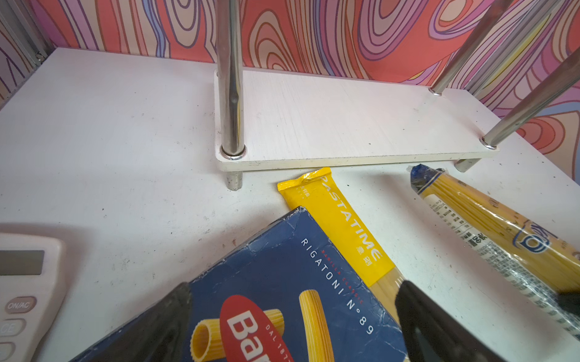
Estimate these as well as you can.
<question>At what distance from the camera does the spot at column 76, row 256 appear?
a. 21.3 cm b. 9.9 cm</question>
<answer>a</answer>
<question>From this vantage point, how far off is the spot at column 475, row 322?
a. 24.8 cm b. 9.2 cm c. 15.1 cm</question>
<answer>a</answer>
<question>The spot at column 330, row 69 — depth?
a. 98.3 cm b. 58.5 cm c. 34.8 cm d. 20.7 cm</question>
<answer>b</answer>
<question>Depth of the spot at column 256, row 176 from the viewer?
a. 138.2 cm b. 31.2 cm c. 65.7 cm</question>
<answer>b</answer>
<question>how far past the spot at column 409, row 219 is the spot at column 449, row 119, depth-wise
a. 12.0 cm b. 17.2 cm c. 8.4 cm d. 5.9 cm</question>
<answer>c</answer>
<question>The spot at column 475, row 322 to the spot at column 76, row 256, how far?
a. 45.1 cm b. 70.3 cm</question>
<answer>a</answer>
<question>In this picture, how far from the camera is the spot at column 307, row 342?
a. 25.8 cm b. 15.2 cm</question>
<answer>b</answer>
